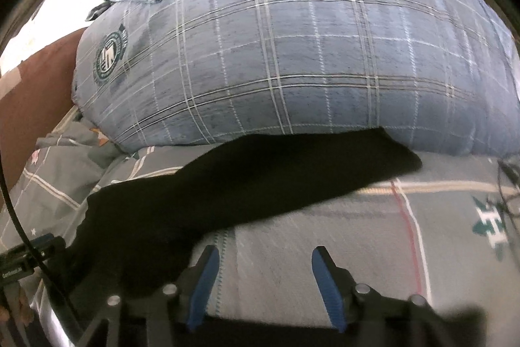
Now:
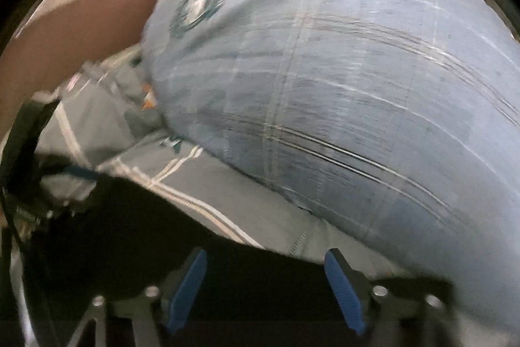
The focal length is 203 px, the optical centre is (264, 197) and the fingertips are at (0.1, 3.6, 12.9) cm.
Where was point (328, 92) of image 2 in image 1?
[211, 60]
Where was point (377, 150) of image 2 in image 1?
[255, 72]
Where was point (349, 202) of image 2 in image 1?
[260, 115]
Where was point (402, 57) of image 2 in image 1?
[244, 15]
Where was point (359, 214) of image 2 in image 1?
[272, 119]
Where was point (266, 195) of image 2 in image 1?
[209, 148]
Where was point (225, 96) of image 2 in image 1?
[154, 99]
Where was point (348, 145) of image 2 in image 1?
[237, 81]
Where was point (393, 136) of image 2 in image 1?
[260, 59]
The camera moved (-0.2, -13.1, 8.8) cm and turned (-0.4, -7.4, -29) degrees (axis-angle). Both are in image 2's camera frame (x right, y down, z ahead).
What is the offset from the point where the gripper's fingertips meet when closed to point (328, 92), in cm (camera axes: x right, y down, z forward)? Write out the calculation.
Match in image 1: (211, 60)
Lens distortion: too large to triangulate
Estimated depth ~ 20.8 cm
Right of the camera ~ 7.5 cm
Down from the camera ~ -12.4 cm
From the fingertips = (right, down, depth) - fingertips = (7.5, -12.4, 20.8) - (0.1, 3.6, 12.9) = (7.4, -16.0, 7.9) cm
Between the fingers? no
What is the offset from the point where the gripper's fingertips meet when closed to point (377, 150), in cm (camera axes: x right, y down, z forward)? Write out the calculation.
Match in image 1: (255, 72)
Lens distortion: too large to triangulate
Estimated depth ~ 20.3 cm
Right of the camera ~ 13.0 cm
Down from the camera ~ -5.3 cm
From the fingertips = (right, down, depth) - fingertips = (13.0, -5.3, 20.3) - (0.1, 3.6, 12.9) = (12.9, -8.9, 7.4) cm
Between the fingers? no
